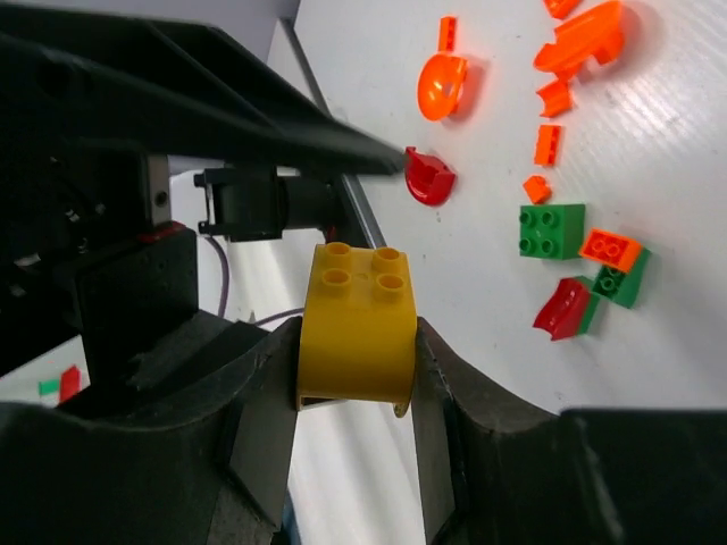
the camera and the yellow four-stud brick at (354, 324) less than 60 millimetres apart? no
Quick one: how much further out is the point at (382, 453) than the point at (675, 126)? 312 millimetres
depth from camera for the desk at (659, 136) 217 millimetres
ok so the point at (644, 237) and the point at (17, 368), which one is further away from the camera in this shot the point at (644, 237)
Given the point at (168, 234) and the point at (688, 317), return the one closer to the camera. the point at (168, 234)
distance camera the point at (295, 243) 687 millimetres
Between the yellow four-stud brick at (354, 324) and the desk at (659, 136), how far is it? 189 millimetres
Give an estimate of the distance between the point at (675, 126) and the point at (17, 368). 286 millimetres
